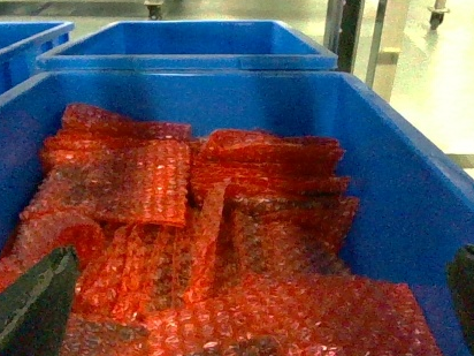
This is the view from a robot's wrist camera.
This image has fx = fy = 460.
The depth at the blue bin at x=397, y=165 is 12.9 inches.
The lateral offset of the blue bin at x=397, y=165 from the gripper fingertips is 4.5 inches right.
